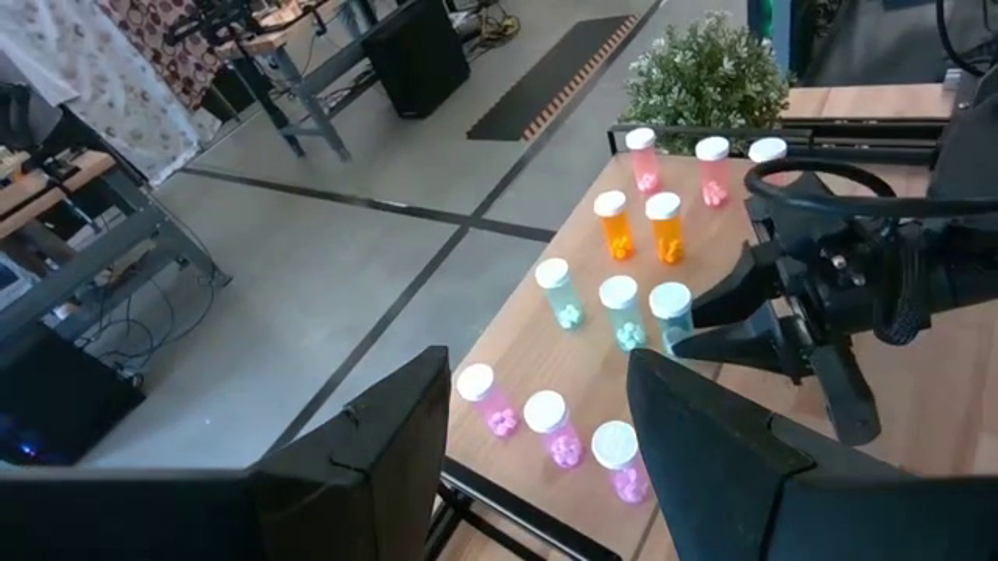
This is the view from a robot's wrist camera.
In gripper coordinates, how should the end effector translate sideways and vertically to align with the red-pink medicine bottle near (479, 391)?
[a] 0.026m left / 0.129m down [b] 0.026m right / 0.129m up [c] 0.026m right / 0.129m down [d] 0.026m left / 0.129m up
a
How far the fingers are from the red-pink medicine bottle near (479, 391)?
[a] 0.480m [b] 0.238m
b
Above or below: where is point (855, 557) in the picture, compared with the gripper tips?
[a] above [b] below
b
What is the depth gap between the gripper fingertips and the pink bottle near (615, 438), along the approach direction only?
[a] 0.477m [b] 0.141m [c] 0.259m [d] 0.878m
b
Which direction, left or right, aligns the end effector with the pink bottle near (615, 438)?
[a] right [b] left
a
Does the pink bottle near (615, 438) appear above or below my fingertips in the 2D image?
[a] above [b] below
b
